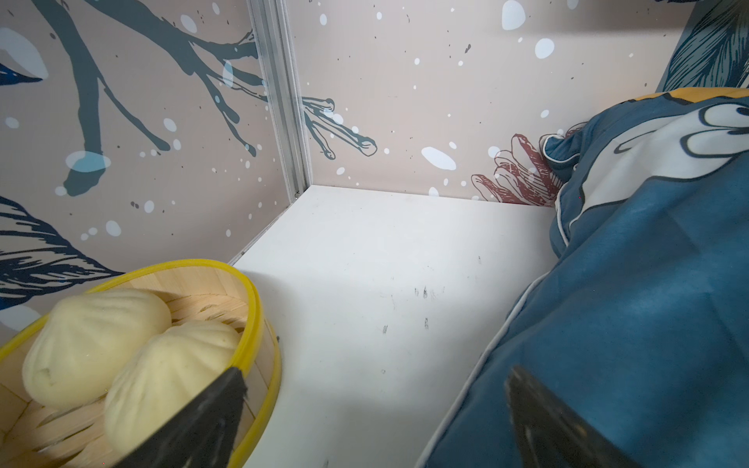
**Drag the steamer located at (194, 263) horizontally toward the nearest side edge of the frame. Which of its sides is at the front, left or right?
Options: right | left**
left

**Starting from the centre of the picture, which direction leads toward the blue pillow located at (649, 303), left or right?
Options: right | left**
right

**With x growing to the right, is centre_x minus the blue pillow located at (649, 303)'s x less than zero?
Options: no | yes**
yes

